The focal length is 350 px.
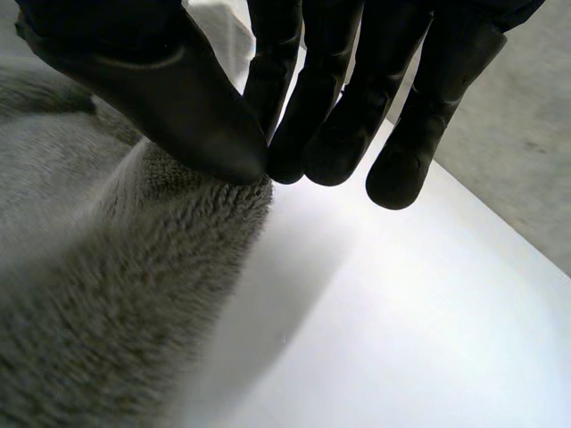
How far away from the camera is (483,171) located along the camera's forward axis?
57.1 centimetres

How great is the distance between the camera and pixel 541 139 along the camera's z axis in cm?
51.6

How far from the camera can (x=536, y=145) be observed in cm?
52.1

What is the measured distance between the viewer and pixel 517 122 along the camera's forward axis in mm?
524

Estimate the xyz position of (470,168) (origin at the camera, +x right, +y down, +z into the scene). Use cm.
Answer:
(31.2, -7.1, 57.9)

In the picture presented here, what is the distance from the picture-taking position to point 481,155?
565 millimetres

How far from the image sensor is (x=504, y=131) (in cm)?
53.6

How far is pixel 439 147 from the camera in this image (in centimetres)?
59.2

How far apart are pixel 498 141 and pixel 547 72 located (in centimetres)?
10.8

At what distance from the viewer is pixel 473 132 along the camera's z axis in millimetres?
558

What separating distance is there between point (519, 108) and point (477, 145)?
76 mm

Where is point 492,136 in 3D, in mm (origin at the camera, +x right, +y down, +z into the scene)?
(329, -116, 547)

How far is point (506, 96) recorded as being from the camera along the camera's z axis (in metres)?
0.518

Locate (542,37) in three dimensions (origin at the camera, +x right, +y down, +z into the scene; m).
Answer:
(0.355, -0.236, 0.474)

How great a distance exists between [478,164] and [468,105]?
96 mm
